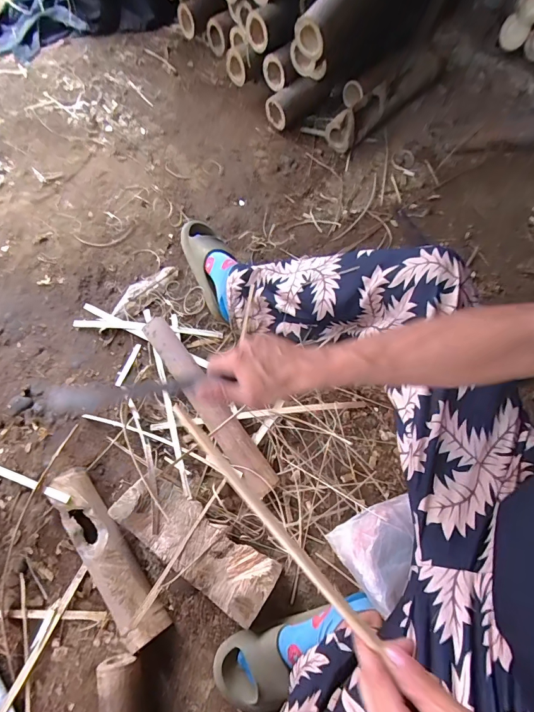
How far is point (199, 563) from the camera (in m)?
0.600
